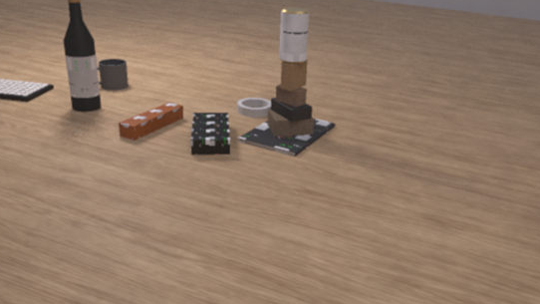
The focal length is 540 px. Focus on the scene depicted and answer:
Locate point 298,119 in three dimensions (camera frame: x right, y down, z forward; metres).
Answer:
(0.071, -0.082, 1.334)

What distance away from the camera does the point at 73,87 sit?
1467 mm

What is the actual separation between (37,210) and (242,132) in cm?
55.1

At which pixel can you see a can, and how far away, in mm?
[294, 35], 1264 mm

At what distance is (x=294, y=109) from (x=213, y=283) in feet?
1.958

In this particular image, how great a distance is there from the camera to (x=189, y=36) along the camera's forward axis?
239.6 centimetres

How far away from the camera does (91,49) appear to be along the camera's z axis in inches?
56.79

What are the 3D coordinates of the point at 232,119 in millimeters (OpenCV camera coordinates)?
(-102, -90, 1484)

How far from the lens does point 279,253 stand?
2.976 ft

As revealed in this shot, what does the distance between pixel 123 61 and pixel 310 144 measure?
2.351 ft

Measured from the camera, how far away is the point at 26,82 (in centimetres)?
165.3

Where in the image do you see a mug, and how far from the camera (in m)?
[113,74], 1.650 m

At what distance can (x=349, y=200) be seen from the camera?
108.2cm

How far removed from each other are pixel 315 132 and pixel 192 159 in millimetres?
340

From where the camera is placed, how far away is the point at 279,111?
1.367 metres

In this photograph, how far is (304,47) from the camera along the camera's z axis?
128.7cm

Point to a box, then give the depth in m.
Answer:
[289, 127], 1.349 m
